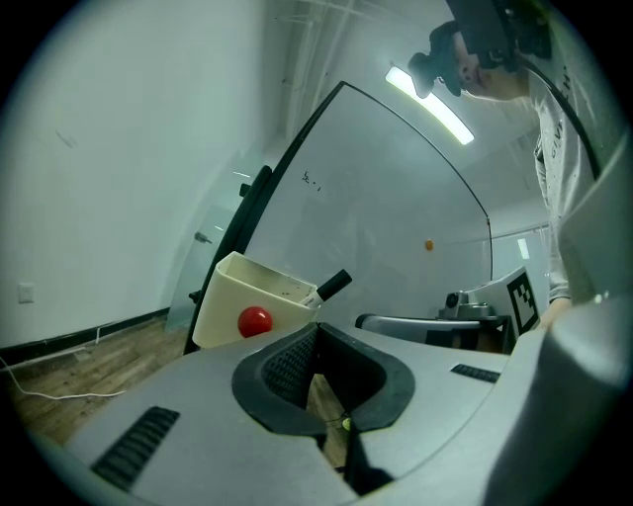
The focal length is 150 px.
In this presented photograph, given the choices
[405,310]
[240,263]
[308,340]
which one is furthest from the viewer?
[405,310]

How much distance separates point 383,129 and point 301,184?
40.6cm

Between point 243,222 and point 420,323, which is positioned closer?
point 420,323

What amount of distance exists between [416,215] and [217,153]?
1.965 meters

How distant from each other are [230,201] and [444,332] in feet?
7.069

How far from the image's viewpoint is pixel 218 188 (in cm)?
153.8

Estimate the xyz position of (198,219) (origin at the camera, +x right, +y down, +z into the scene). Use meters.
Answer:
(-1.369, -0.389, 1.439)

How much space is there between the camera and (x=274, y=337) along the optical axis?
0.276 ft

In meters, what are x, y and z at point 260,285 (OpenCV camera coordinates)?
(-0.075, 0.042, 0.189)

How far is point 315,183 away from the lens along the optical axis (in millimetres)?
293

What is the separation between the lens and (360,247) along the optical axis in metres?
0.308

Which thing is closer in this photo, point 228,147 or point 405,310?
point 405,310

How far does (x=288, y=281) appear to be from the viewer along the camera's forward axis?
200 mm

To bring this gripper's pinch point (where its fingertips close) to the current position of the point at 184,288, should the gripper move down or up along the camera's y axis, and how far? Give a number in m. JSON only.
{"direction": "down", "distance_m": 0.358}

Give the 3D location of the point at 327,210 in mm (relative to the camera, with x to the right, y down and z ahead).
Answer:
(22, -86, 294)

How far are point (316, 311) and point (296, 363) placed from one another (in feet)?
0.261

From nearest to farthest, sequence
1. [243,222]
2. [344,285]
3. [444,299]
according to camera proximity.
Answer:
[344,285] → [243,222] → [444,299]

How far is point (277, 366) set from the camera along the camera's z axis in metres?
0.063

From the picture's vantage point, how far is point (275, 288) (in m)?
0.194

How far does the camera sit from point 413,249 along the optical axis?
36.2 cm

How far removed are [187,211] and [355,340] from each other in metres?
1.894

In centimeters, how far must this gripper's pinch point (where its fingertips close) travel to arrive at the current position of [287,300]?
5.2

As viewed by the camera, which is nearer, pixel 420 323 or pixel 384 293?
pixel 420 323

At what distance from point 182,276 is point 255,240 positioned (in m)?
1.923

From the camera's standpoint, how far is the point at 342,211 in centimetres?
30.4

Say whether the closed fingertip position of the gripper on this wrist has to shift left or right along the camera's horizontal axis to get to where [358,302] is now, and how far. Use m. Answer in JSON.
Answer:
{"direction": "right", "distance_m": 0.077}

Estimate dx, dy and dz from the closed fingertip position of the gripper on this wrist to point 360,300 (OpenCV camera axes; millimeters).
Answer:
(82, 45, 184)
